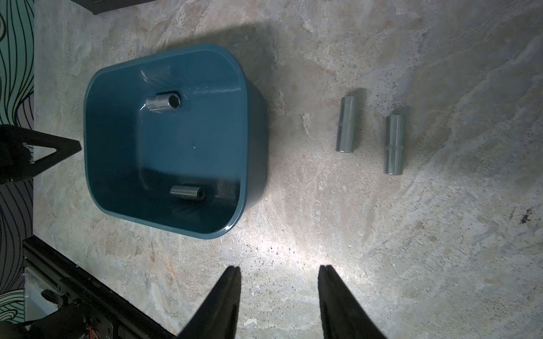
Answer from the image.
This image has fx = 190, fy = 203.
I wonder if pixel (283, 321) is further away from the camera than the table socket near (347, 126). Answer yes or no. Yes.
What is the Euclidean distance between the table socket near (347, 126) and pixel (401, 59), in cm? It's about 6.9 centimeters.
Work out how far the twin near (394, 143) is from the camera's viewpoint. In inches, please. Roughly 6.2 inches from the viewpoint.
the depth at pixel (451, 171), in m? Around 0.154 meters.
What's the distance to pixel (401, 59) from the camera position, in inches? Depth: 6.4 inches.
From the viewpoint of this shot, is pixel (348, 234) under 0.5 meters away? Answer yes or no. Yes.
